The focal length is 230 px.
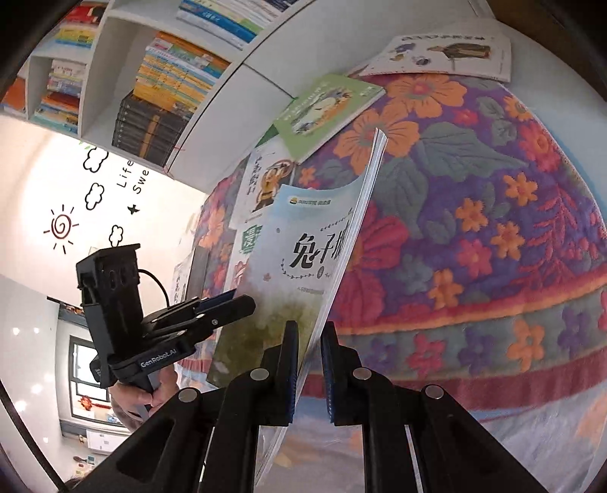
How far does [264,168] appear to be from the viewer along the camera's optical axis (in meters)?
0.395

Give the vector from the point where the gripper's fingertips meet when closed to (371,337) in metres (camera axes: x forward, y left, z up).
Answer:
(0.045, -0.049, -0.018)

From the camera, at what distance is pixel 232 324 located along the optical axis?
21.4cm

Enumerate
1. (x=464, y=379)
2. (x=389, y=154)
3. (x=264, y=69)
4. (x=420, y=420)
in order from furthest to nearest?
(x=264, y=69) > (x=389, y=154) > (x=464, y=379) > (x=420, y=420)

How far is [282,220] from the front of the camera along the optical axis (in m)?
0.230

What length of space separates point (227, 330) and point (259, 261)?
7.6 centimetres

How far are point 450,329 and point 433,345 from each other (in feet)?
0.053

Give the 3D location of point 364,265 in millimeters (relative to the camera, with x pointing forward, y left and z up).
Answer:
(199, -49, 2)

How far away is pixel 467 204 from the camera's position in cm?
14.2

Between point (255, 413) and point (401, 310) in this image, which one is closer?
point (255, 413)

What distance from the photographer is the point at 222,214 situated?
0.503m

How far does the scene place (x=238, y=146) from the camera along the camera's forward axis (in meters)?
0.576

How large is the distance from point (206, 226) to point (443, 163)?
1.815 feet

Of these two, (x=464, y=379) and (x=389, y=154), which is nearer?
(x=464, y=379)

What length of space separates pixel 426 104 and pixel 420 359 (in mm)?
255

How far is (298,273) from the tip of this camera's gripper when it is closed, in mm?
71

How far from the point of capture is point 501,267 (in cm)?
11.5

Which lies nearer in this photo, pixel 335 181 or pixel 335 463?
pixel 335 463

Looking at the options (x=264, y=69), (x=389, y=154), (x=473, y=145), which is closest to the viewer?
(x=473, y=145)

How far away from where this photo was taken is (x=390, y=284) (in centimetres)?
17.6

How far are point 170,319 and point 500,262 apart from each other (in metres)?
0.291

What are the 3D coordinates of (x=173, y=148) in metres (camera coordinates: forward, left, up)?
(0.567, 0.410, 0.369)

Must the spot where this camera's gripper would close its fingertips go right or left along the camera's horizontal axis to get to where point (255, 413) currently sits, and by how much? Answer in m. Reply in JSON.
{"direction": "left", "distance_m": 0.018}

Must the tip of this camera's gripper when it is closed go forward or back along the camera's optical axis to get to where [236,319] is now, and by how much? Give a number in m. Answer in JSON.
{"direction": "forward", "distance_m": 0.063}

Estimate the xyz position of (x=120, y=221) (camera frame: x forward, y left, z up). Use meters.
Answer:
(1.356, 1.431, 0.363)

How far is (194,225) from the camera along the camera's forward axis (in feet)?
2.449

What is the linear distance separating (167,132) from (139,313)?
23.53 inches
